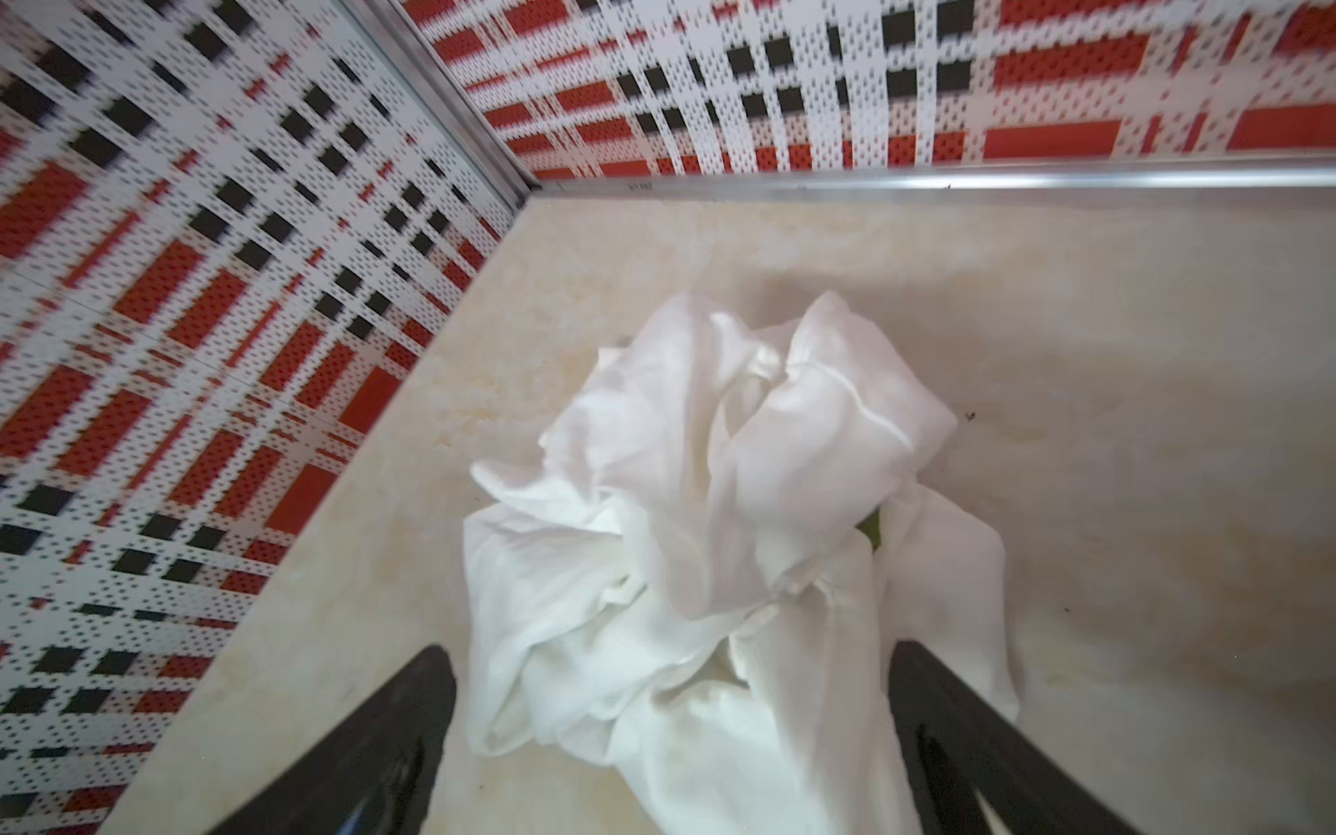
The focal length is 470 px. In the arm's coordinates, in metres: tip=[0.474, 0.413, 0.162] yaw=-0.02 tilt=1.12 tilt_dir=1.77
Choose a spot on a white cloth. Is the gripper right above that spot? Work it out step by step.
White cloth: pixel (684, 584)
Where the gripper would land: (759, 703)
Gap right in the image ≈ -0.012 m
Gap up in the image ≈ 0.029 m
Image right, in the arm's axes = (cos(yaw), sin(yaw)) = (cos(-0.02), sin(-0.02)) = (1.000, -0.020)
Image up, in the arm's axes = (-sin(yaw), cos(yaw)) = (0.020, 1.000)
Move = gap right × image right + gap up × image up = -0.012 × (1.000, -0.020) + 0.029 × (0.020, 1.000) = (-0.011, 0.029) m
Goal = tip + move = (0.474, 0.413) + (-0.011, 0.029) = (0.463, 0.442) m
Length of the move = √((-0.011)² + 0.029²) = 0.031 m
Lined up (within 0.02 m)? 0.031 ≥ 0.02, so no
